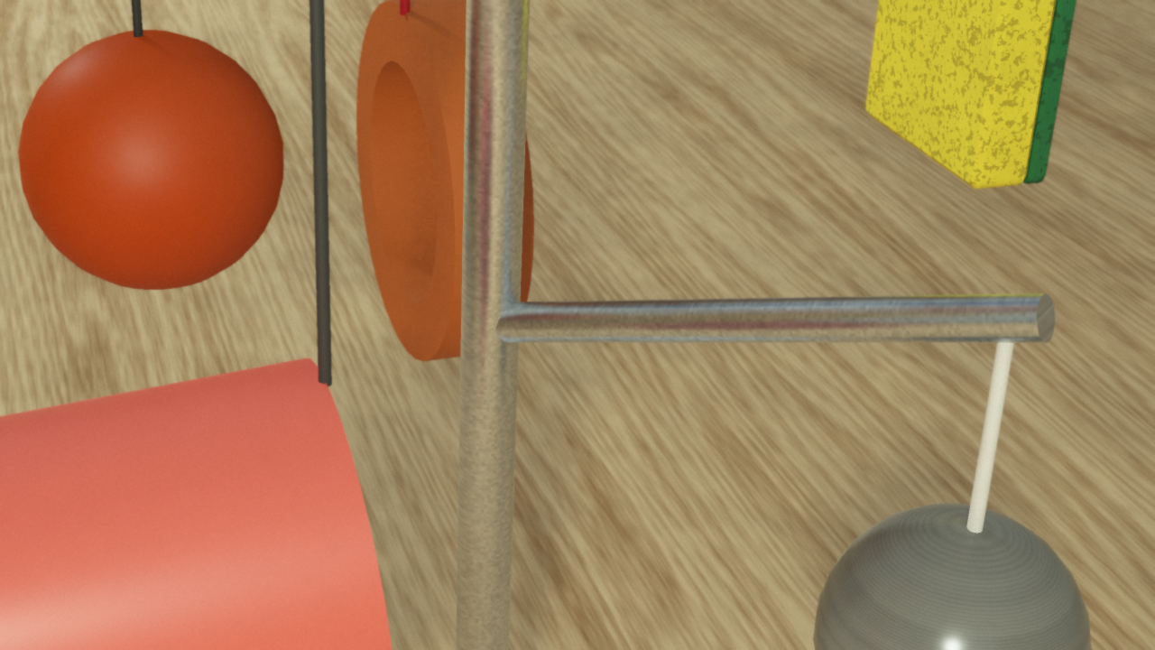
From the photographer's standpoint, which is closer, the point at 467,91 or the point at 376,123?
the point at 467,91

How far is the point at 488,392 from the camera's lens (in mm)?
479

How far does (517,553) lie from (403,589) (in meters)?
0.055

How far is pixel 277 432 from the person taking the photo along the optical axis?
34.8 cm

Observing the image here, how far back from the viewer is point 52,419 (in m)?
0.352

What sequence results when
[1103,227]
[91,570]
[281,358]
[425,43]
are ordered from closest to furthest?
[91,570]
[425,43]
[281,358]
[1103,227]

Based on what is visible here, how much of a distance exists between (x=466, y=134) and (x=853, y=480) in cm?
41.8

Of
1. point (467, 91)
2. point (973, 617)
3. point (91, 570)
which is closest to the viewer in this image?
point (91, 570)

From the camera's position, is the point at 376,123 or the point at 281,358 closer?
the point at 376,123

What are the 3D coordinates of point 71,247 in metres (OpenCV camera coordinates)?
(-0.126, -0.019, 0.437)

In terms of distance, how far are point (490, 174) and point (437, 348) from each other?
0.097 metres

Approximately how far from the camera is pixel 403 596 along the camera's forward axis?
719 mm

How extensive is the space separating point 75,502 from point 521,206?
0.539 ft

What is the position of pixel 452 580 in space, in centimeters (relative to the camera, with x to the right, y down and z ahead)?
(-5.2, 10.7, 73.0)

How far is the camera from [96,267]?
440mm

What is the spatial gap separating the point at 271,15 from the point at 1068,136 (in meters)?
0.653

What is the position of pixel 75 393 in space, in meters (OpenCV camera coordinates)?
(-0.247, 0.034, 0.862)

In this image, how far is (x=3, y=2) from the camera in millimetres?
1466

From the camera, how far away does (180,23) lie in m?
1.434

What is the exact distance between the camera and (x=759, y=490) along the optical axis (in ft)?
2.646

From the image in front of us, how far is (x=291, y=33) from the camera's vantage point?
1420mm

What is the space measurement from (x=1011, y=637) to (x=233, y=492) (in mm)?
180

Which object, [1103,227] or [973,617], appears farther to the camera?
[1103,227]
